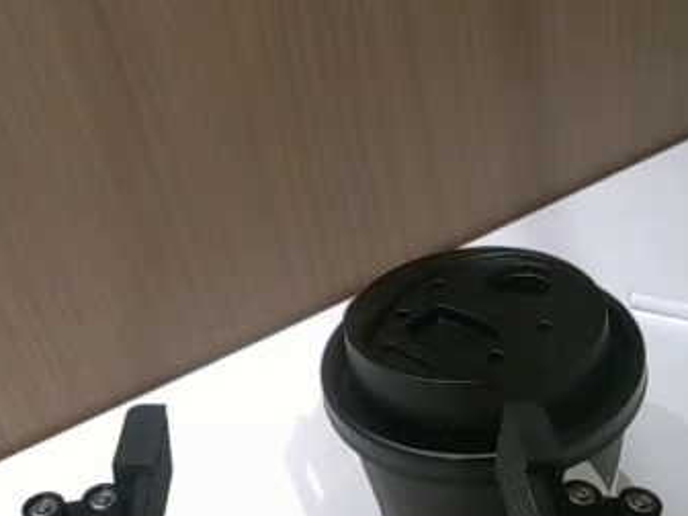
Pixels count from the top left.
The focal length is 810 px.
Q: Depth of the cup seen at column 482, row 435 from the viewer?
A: Estimated at 7.7 inches.
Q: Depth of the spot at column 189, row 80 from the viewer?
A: Estimated at 14.2 inches.
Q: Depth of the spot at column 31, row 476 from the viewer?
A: Estimated at 14.6 inches.
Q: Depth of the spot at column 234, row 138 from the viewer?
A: Estimated at 15.0 inches.
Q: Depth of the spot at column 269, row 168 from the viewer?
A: Estimated at 15.6 inches.
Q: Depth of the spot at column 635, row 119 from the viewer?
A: Estimated at 20.0 inches.
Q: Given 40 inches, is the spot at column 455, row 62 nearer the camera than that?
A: yes
